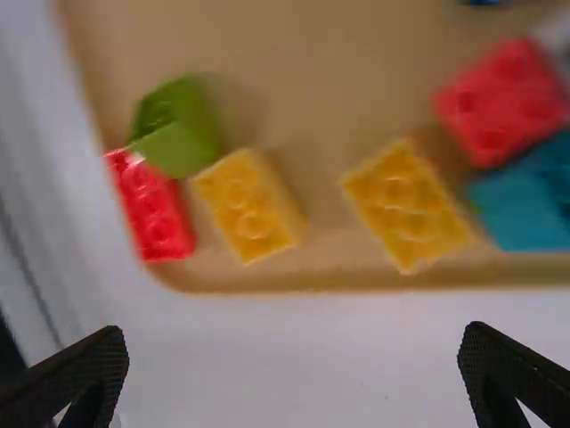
### What's the depth to the wider red block @ (501, 103)?
A. 0.084 m B. 0.164 m C. 0.117 m D. 0.060 m
C

### How far from the camera would you say the green block @ (182, 133) is?
A. 0.326 m B. 0.702 m C. 1.514 m D. 0.151 m
D

### In this picture, how far from the camera is the narrow red block @ (154, 211)?
A. 0.196 m B. 0.109 m
A

